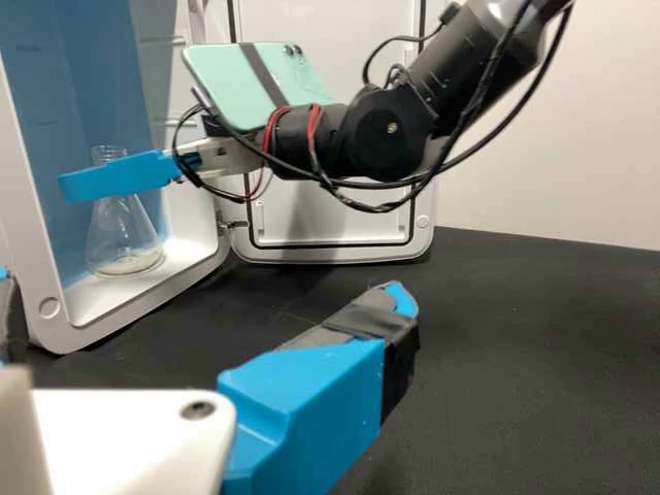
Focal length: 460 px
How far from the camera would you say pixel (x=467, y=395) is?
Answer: Close to 307 mm.
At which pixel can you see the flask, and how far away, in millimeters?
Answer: (x=119, y=232), 450 mm
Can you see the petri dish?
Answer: no
